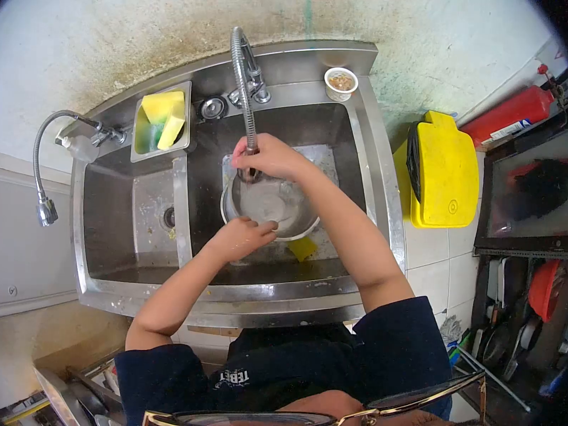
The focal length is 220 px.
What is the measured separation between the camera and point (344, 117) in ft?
1.723

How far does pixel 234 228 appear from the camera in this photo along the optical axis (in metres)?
0.388

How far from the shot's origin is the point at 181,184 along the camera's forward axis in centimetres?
48.7

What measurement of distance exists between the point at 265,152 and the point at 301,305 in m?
0.316

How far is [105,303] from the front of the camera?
0.459 m

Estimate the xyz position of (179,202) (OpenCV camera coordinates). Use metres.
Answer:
(-0.250, -0.025, 0.483)

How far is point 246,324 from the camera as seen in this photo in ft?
1.436

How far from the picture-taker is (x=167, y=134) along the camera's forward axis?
36.9 centimetres

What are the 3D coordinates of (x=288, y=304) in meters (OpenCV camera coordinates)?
(0.011, 0.194, 0.441)

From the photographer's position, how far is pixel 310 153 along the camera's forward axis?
76.5 cm

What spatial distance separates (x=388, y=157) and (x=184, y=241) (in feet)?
1.662

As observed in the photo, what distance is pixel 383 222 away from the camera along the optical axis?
1.439 ft

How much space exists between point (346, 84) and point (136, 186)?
88.2cm

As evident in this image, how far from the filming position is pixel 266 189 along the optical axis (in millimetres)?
551

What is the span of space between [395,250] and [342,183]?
354 mm

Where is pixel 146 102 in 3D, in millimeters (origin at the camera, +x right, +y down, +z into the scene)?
(-316, -263, 390)
